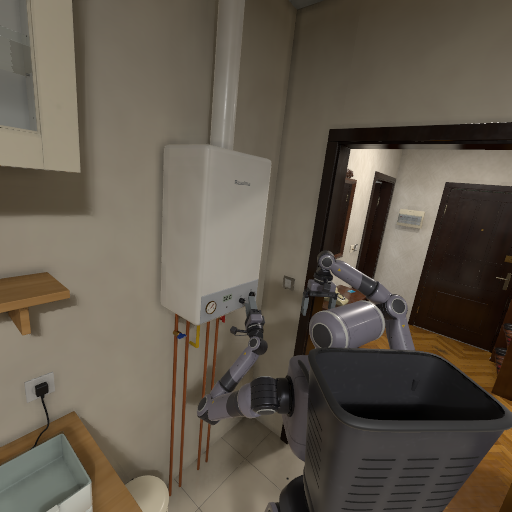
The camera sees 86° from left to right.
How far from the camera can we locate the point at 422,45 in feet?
4.020

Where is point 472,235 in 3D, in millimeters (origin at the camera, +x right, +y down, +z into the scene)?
(2831, -268, 3607)

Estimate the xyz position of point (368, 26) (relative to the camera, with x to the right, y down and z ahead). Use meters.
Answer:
(0.550, -1.122, 1.348)

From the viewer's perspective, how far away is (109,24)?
89.3cm

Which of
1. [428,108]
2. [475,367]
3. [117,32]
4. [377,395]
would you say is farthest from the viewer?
[475,367]

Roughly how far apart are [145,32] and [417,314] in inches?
178.18

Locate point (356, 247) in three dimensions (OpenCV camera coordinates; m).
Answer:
(1.215, -0.103, 3.335)

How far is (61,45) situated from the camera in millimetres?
563

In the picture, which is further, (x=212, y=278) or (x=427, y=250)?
(x=427, y=250)

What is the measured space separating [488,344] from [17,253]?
485.5 cm

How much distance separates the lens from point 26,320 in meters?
0.773

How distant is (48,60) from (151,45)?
591mm

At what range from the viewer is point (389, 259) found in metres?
4.264

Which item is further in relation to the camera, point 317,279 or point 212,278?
point 212,278

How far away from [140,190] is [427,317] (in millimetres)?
4338

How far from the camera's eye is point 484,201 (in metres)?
3.488

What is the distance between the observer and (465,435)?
52.3cm

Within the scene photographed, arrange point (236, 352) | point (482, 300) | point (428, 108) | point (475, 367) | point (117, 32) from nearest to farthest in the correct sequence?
point (117, 32) < point (428, 108) < point (236, 352) < point (475, 367) < point (482, 300)

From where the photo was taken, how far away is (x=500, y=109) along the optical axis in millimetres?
1096

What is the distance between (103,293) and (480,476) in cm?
271.3

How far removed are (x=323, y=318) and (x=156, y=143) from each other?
924 millimetres

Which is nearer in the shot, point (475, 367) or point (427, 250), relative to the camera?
point (475, 367)

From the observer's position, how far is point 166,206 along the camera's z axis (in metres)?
1.164
